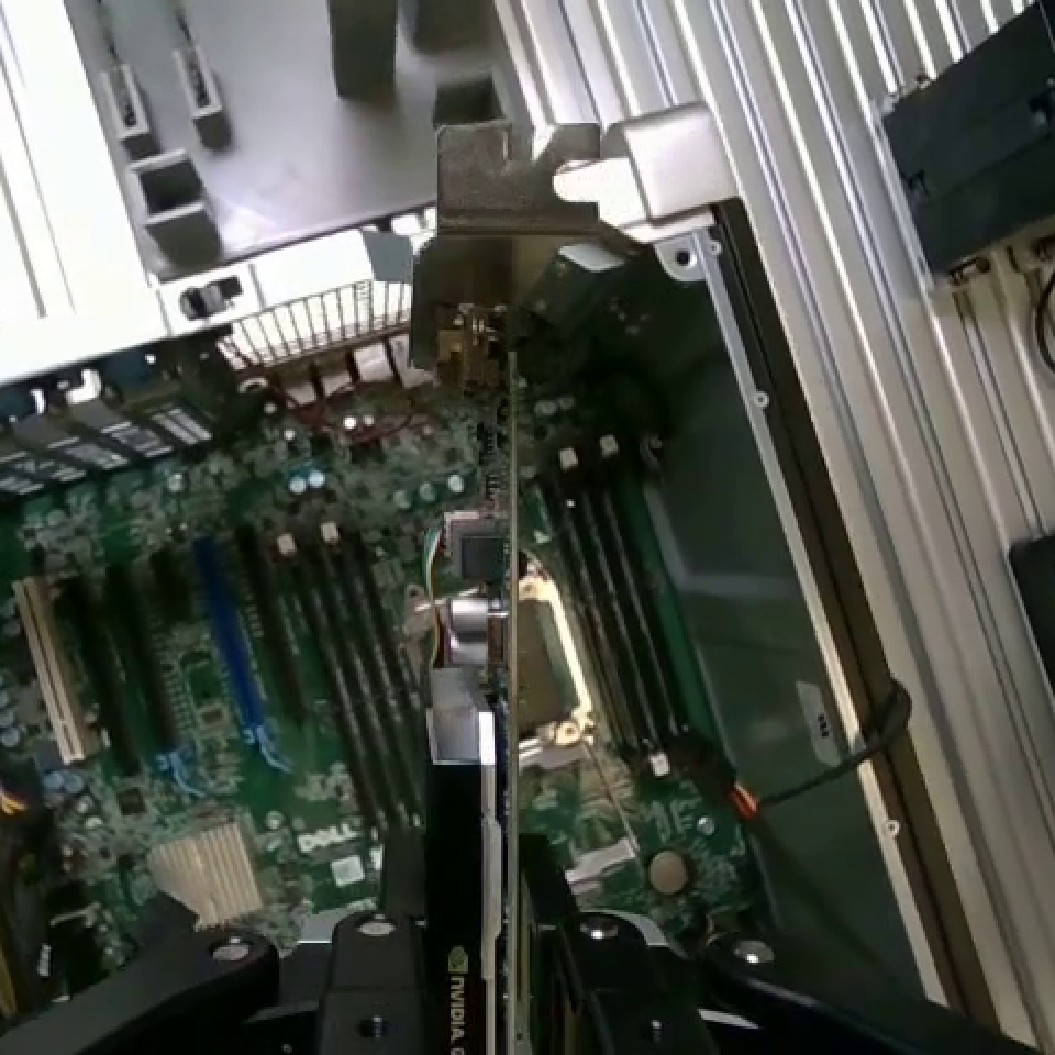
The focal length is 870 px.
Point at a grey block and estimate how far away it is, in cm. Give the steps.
Pixel: (354, 67)
Edges: (332, 49), (394, 49)
Span in the image = 394 - 332 = 62 px
Physical span ~ 3.0 cm
Depth = focal length * physical span / span in the image = 870 * 3.0 / 62 = 42.1 cm
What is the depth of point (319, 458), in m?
0.412
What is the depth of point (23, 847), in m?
0.329
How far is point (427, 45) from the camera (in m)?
0.435
